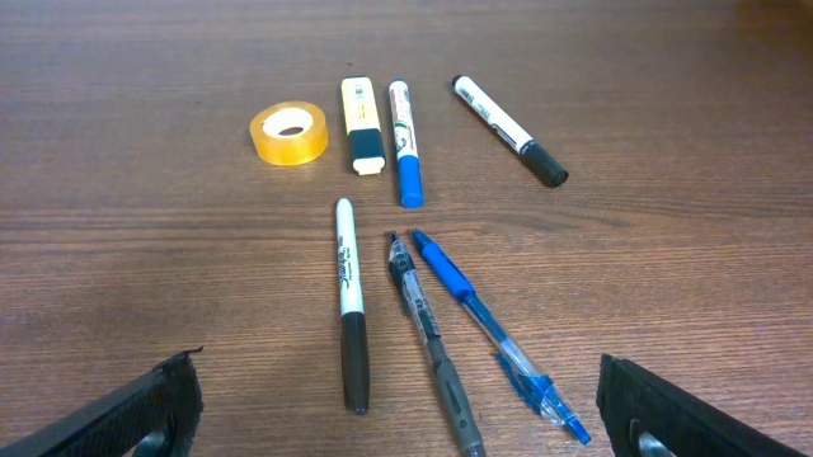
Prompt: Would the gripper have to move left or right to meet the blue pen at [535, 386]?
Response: Easy: right.

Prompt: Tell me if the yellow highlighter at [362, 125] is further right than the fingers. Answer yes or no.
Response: No

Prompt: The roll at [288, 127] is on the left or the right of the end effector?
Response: Going by the photo, left.

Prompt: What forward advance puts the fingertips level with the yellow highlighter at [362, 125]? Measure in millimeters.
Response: 240 millimeters or so.

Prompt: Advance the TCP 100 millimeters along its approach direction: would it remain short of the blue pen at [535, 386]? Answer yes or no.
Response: No

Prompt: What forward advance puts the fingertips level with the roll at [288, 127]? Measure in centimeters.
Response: The roll at [288, 127] is 23.9 centimeters ahead.

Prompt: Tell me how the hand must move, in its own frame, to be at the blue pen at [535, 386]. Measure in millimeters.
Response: It's 63 millimeters right, 81 millimeters down and 77 millimeters forward in the gripper's frame.

